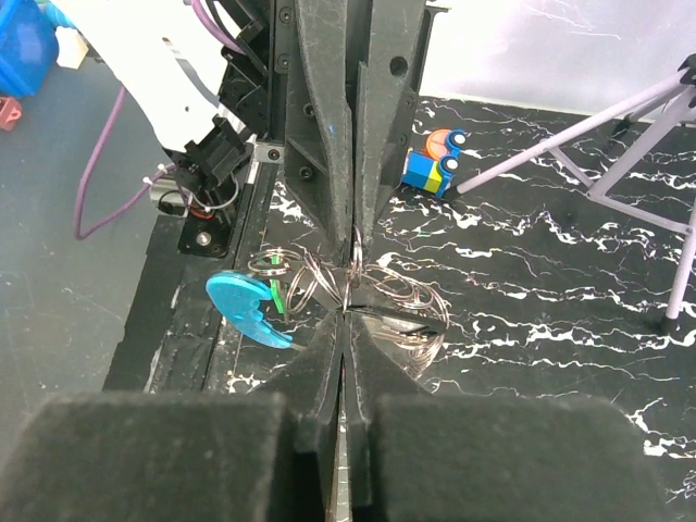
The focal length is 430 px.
Q1. depth of the spot at column 274, row 23
[a] 4.1 inches
[b] 7.1 inches
A1. b

Q2. What's the distance to the spot at column 33, row 295 from the camera position?
[a] 22.3 inches
[b] 31.4 inches
A2. a

Q3. Quick one: the spot at column 271, row 29 nearer the lens than the spot at column 454, row 361?
[a] No
[b] Yes
A3. b

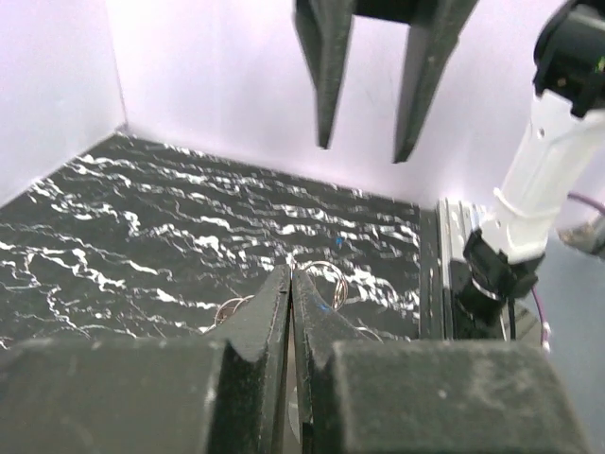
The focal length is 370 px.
Q4. depth of the spot at column 192, row 88
[a] 30.5 inches
[b] 55.1 inches
A4. a

Q5. What's the distance to the spot at column 205, row 294 from the camera position?
[a] 41.3 inches
[b] 20.8 inches
[c] 10.5 inches
A5. b

Q6. Quick one: the spot at column 376, row 161 nearer the lens than the spot at column 498, row 238?
[a] Yes
[b] No
A6. b

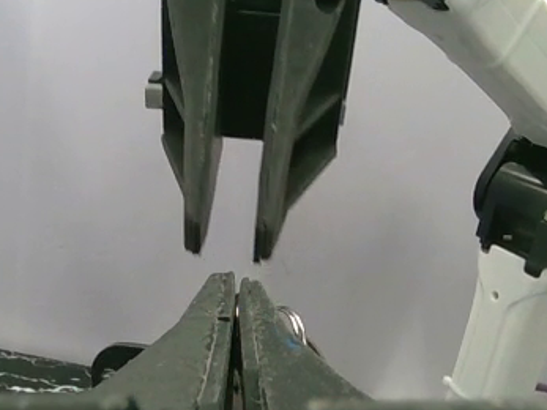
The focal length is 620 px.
Q7. depth of the spot at column 505, row 74
[a] 7.1 inches
[b] 14.8 inches
[c] 10.2 inches
[d] 21.3 inches
A7. b

Q8. What's the distance to the spot at column 364, row 188 from the camera position?
[a] 30.2 inches
[b] 94.0 inches
[c] 44.1 inches
[d] 64.4 inches
A8. a

Q9. Quick one: the spot at column 314, row 70 nearer the lens than the spot at column 62, row 95?
[a] No
[b] Yes
A9. b

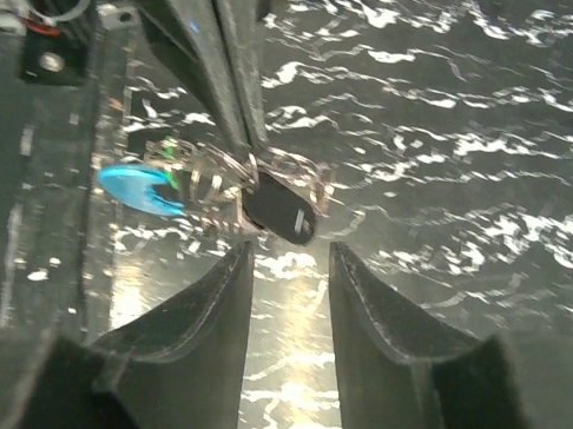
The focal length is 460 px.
Q10. depth of the spot at column 198, row 63
[a] 6.4 inches
[b] 3.6 inches
A10. a

Q11. What's the distance to the spot at column 366, row 167 from the camera position?
[a] 11.6 inches
[b] 20.4 inches
A11. b

Q12. Quick one: the spot at column 231, row 310 nearer the lens than the spot at column 509, row 143?
[a] No
[b] Yes
A12. b

